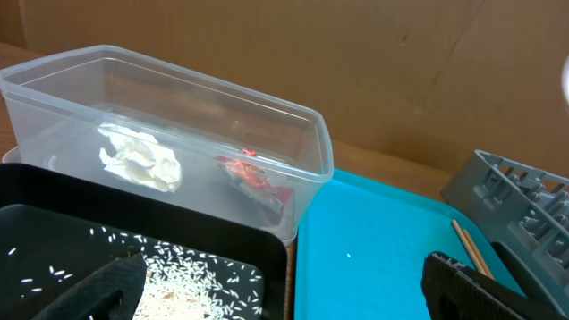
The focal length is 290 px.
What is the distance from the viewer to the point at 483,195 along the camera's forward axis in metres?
0.484

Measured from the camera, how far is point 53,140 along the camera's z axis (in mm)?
272

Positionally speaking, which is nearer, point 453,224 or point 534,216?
point 534,216

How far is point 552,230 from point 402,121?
320 mm

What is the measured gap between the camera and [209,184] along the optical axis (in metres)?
0.279

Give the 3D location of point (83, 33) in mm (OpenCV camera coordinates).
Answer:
(-376, -237, 540)

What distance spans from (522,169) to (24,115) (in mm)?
752

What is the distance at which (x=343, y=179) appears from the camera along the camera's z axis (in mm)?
482

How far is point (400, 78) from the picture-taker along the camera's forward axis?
573 mm

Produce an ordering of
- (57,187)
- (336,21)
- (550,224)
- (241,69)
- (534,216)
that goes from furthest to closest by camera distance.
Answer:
(241,69)
(336,21)
(534,216)
(550,224)
(57,187)

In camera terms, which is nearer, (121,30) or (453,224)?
(453,224)

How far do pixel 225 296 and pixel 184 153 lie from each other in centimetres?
13.1

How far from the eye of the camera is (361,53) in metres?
0.549

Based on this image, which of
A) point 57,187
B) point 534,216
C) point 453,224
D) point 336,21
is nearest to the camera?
point 57,187

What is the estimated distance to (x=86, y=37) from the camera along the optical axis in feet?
1.786

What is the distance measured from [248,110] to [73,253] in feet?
0.875

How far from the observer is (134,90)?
41.2 cm

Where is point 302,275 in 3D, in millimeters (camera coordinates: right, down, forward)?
(18, 116, 290)

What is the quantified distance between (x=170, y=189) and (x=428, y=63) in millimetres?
524

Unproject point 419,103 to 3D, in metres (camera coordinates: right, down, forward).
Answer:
(0.280, -0.118, 0.601)

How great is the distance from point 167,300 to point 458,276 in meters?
0.225

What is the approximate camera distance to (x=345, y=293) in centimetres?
29.7

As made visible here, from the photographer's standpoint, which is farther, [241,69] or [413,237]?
[241,69]
